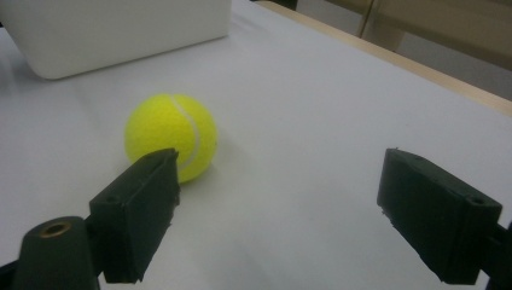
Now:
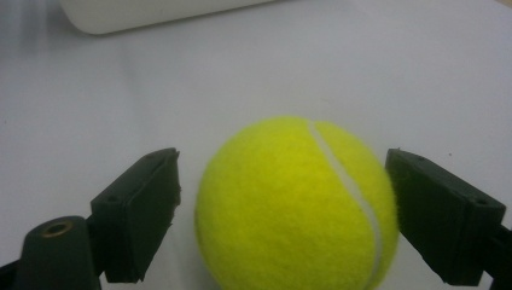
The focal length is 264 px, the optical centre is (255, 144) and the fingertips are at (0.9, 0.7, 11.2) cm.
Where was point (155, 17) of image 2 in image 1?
[97, 65]
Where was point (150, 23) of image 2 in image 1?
[94, 69]
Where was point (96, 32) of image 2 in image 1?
[54, 77]
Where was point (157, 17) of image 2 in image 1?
[99, 64]
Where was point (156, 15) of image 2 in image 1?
[98, 63]
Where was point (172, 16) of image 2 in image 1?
[110, 63]
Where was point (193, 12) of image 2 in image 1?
[126, 60]
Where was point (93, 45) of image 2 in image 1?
[52, 87]
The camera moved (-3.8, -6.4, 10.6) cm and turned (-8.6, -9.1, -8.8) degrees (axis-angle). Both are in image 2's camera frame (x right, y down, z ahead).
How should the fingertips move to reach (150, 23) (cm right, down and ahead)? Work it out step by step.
In image 1: (94, 69)
Lens distortion: small, but the shift is too small to rely on once the turn is undone
Depth by eye: about 21.2 cm
Right of the camera = (x - centre x) * depth / focal length = (150 - 255) * 21.2 / 264 = -8.4 cm
Down from the camera = (y - centre y) * depth / focal length = (23 - 144) * 21.2 / 264 = -9.7 cm
From the fingertips = (right, down, depth) - fingertips = (-8.4, -9.7, 21.2) - (0.9, 0.7, 11.2) = (-9.3, -10.4, 10.0) cm
If I closed now, would that point be between the fingertips? no
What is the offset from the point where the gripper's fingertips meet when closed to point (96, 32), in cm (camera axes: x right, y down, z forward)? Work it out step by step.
In image 1: (54, 77)
Lens distortion: small
Without the rotation = (54, 77) rotated by (8.6, 9.1, 8.8) degrees = (119, 16)
Shift in x = 119 - 96 = 23 px
Pixels from centre = 119 - 255 = -136 px
Depth = (focal length * move right - pixels from centre * move ahead) / shift = (264 * (-3.8) - (-136) * 10.6) / 23 = (-1003.2 - (-1441.6)) / 23 = 438.4 / 23 = 19.1 cm
Right of the camera: about -11.7 cm
Down from the camera: about -8.3 cm
From the fingertips = (right, down, depth) - fingertips = (-11.7, -8.3, 19.1) - (0.9, 0.7, 11.2) = (-12.6, -9.0, 7.9) cm
If I closed now, would that point be between the fingertips? no
